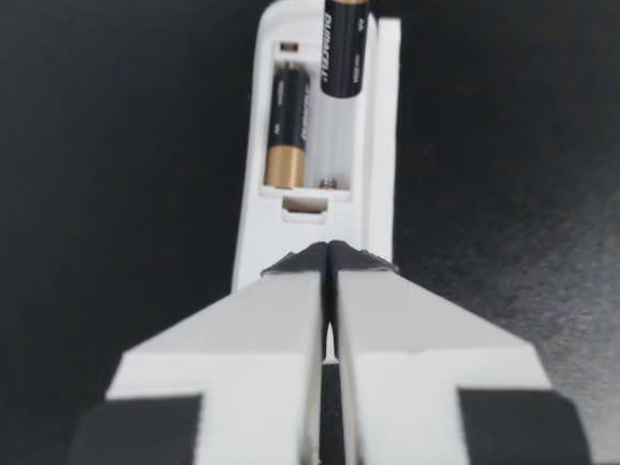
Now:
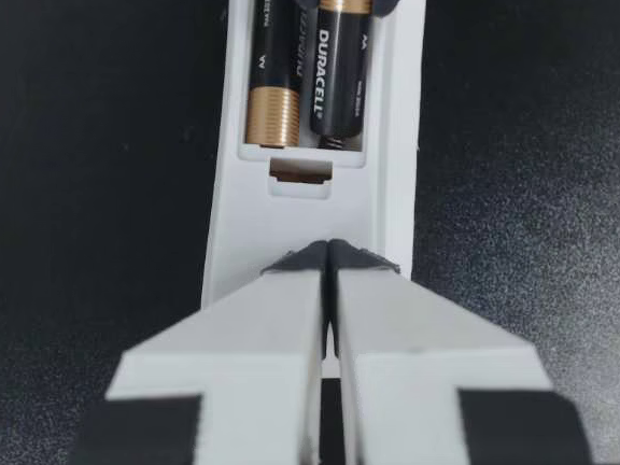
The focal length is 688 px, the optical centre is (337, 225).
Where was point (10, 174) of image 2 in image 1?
[82, 216]
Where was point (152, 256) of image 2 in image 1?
[190, 277]
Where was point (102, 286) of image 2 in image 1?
[152, 300]
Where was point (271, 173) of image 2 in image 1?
[283, 207]
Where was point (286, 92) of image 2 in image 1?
[295, 149]
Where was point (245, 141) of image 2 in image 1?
[264, 184]
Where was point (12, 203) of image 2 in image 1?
[83, 238]
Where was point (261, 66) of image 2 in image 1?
[276, 132]
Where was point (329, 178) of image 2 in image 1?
[326, 209]
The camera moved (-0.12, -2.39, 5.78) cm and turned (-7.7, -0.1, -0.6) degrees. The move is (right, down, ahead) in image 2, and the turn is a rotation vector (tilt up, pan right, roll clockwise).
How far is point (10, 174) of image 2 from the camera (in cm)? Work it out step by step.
Same point in image 1: (82, 216)
Lens distortion: small
With the camera's turn undone = (82, 216) rotated by (7.7, 0.1, 0.6) degrees = (81, 120)
Parallax in x = 81 - 10 = 71 px
Pixels from centre = 81 - 337 = -256 px
Depth = (focal length · move right - pixels from centre · move ahead) / parallax = (688 · (-0.12) - (-256) · 5.78) / 71 = (-82.56 - (-1479.68)) / 71 = 1397.12 / 71 = 19.7 cm
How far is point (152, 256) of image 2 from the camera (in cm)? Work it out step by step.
Same point in image 1: (190, 277)
Lens distortion: small
With the camera's turn undone = (190, 277) rotated by (7.7, 0.1, 0.6) degrees = (191, 183)
Parallax in y = 183 - 256 = -73 px
Pixels from centre = 183 - 225 = -42 px
Depth = (focal length · move down - pixels from centre · move ahead) / parallax = (688 · (-2.39) - (-42) · 5.78) / (-73) = (-1644.32 - (-242.76)) / (-73) = -1401.56 / (-73) = 19.2 cm
